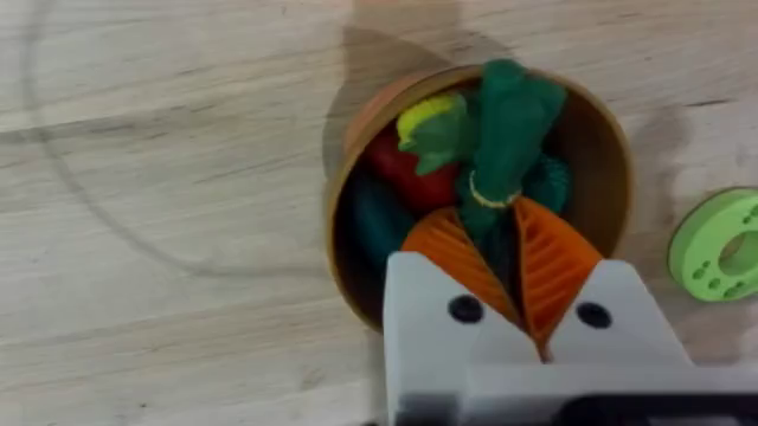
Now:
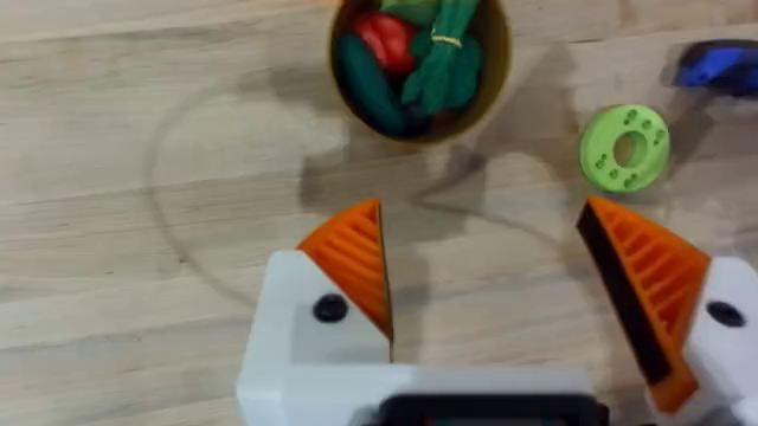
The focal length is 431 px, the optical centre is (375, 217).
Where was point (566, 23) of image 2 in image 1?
[686, 78]
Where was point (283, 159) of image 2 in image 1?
[268, 284]
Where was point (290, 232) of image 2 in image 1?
[284, 365]
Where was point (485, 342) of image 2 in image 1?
out of view
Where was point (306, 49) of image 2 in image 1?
[290, 138]
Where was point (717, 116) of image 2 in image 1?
out of view
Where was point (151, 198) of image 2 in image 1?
[89, 343]
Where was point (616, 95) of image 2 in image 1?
[736, 173]
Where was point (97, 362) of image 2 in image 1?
out of view
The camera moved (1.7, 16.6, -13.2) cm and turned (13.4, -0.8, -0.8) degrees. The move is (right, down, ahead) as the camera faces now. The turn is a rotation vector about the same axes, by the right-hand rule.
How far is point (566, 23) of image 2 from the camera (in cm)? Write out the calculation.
Match in image 1: (686, 78)
Lens distortion: small
With the camera's turn undone = (686, 78) rotated by (-13.4, 0.8, 0.8) degrees = (682, 187)
Shift in y = 187 - 23 = 164 px
Pixels from centre = 187 - 217 = -30 px
Depth = (focal length * move down - pixels from centre * move ahead) / shift = (431 * 16.6 - (-30) * (-13.2)) / 164 = (7154.6 - 396) / 164 = 6758.6 / 164 = 41.2 cm
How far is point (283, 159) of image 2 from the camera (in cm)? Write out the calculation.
Match in image 1: (268, 284)
Lens distortion: small
With the camera's turn undone = (268, 284) rotated by (-13.4, 0.8, 0.8) degrees = (266, 391)
Shift in y = 391 - 159 = 232 px
Pixels from centre = 391 - 217 = 174 px
Depth = (focal length * move down - pixels from centre * move ahead) / shift = (431 * 16.6 - 174 * (-13.2)) / 232 = (7154.6 - (-2296.8)) / 232 = 9451.4 / 232 = 40.7 cm
